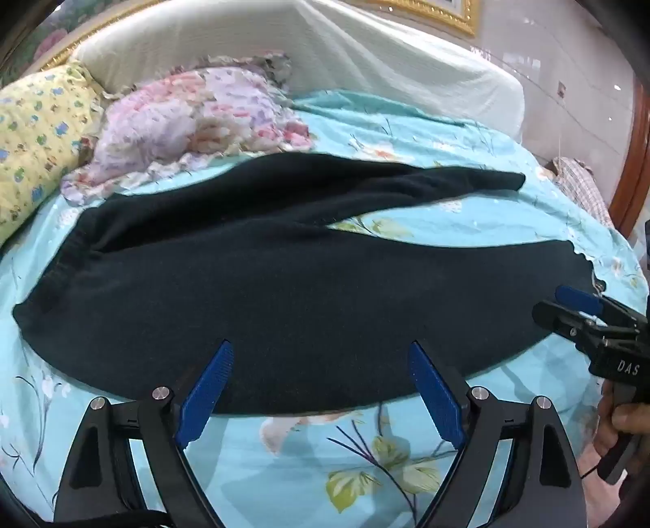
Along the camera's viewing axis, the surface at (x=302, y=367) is 14.2cm out.
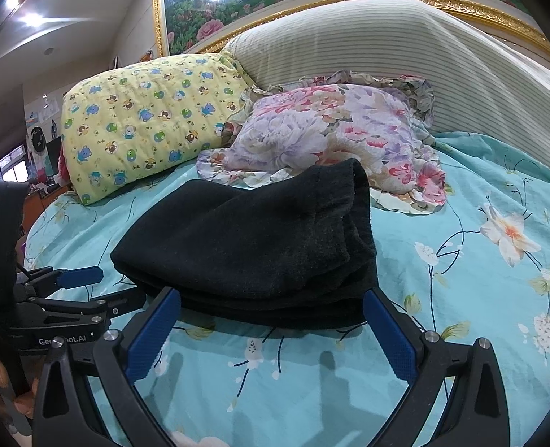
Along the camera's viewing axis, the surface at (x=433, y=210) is 24.3cm out.
